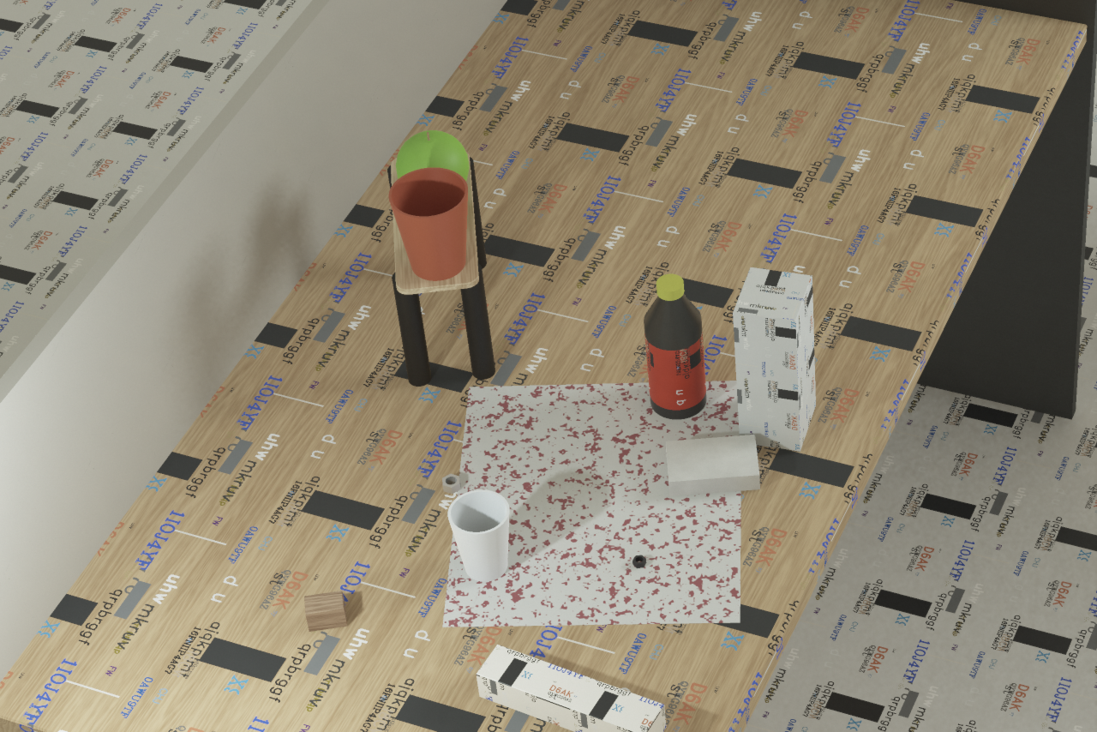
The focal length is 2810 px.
**How much distance separates the camera from the nut at column 451, row 480? Use a full sentence.**
The camera sees the nut at column 451, row 480 at a depth of 3.13 meters.

**What's the distance from my viewpoint to the block at column 325, row 610? Use a full sentence.**
Along the camera's viewing axis, the block at column 325, row 610 is 2.96 meters out.

**Where along the depth axis is the surface at column 792, row 352, counting from the camera? Use a full sentence.**
The depth of the surface at column 792, row 352 is 3.02 meters.

**Camera-to-surface at column 745, row 383 range? Use a full sentence.**
The camera sees the surface at column 745, row 383 at a depth of 3.07 meters.

**Does the surface at column 1021, row 621 lie beyond 7 meters of the camera?**
nope

**Depth-wise, the surface at column 490, row 659 or the surface at column 335, row 224: which comes first? Use a full sentence.**
In the comparison between the surface at column 490, row 659 and the surface at column 335, row 224, the closer to the camera is the surface at column 490, row 659.

